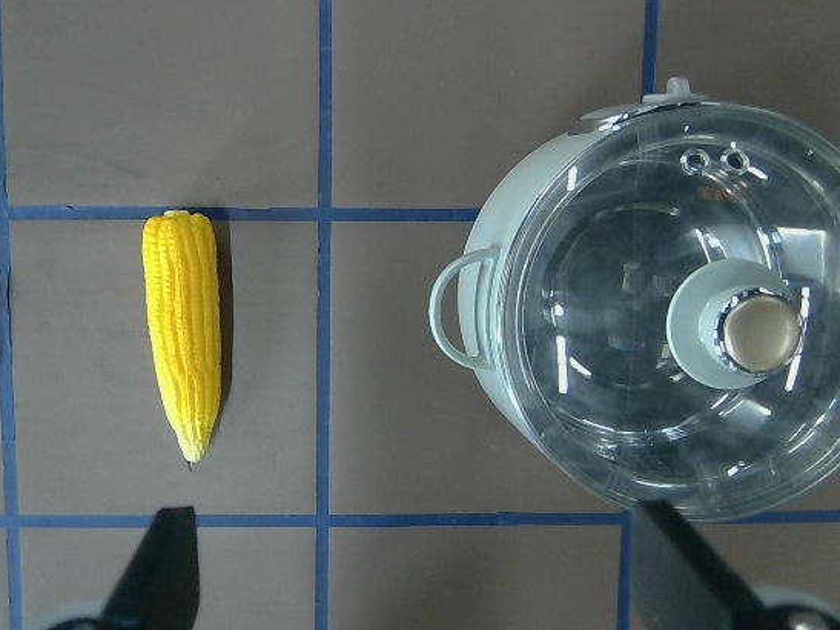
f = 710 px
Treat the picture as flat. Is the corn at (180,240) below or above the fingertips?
above
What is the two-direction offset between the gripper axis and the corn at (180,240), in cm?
left by 13.1, up by 3.9
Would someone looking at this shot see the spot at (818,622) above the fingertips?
no
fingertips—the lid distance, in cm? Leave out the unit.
26.9
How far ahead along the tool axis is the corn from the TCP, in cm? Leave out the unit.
33.4
